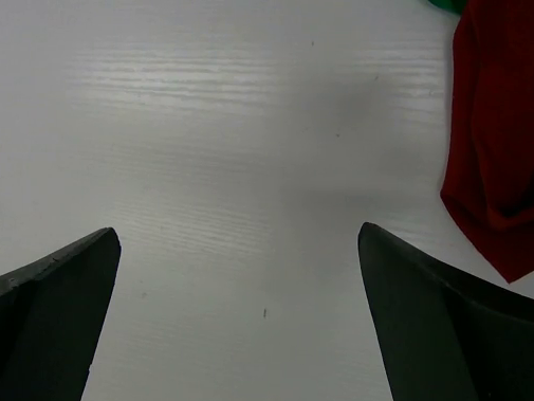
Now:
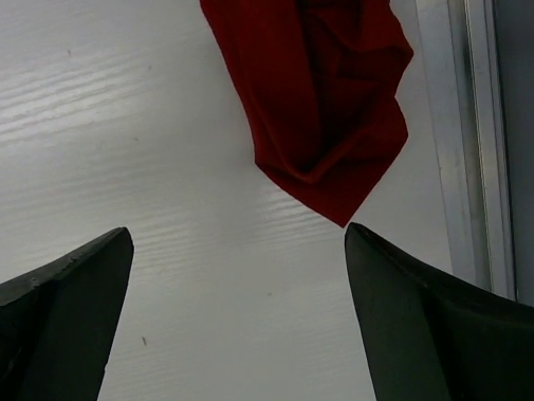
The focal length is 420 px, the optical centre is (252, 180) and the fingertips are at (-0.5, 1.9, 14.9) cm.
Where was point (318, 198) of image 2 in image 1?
[494, 246]
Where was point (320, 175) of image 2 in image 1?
[507, 226]
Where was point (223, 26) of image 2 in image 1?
[470, 65]
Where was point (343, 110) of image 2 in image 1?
out of view
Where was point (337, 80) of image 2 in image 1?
out of view
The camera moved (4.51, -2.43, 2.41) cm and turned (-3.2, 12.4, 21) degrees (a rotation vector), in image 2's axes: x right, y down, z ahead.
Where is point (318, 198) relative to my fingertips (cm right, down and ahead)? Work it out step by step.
In image 1: (494, 246)
Lens distortion: small
Corrected for the turn = (494, 246) rotated by (3.2, -12.4, -21) degrees = (389, 151)
Parallax in x = 389 - 318 = 71 px
Pixels from centre = 389 - 252 = 137 px
Depth = (focal length · move right - pixels from centre · move ahead) / parallax = (420 · 4.51 - 137 · 2.41) / 71 = (1894.2 - 330.17) / 71 = 1564.03 / 71 = 22.0 cm
Right of the camera = (x - centre x) · depth / focal length = (318 - 252) · 22.0 / 420 = 3.5 cm
Down from the camera = (y - centre y) · depth / focal length = (198 - 180) · 22.0 / 420 = 0.9 cm
Offset = (right, down, depth) - fingertips = (3.5, 0.9, 22.0) - (-0.5, 1.9, 14.9) = (4.0, -1.0, 7.1) cm
Between the fingers? no
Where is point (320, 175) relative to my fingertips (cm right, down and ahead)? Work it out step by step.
In image 1: (507, 226)
Lens distortion: small
Corrected for the turn = (507, 226) rotated by (3.2, -12.4, -21) degrees = (393, 130)
Parallax in x = 393 - 320 = 73 px
Pixels from centre = 393 - 252 = 141 px
Depth = (focal length · move right - pixels from centre · move ahead) / parallax = (420 · 4.51 - 141 · 2.41) / 73 = (1894.2 - 339.81) / 73 = 1554.39 / 73 = 21.3 cm
Right of the camera = (x - centre x) · depth / focal length = (320 - 252) · 21.3 / 420 = 3.4 cm
Down from the camera = (y - centre y) · depth / focal length = (175 - 180) · 21.3 / 420 = -0.3 cm
Offset = (right, down, depth) - fingertips = (3.4, -0.3, 21.3) - (-0.5, 1.9, 14.9) = (3.9, -2.2, 6.4) cm
Between the fingers? no
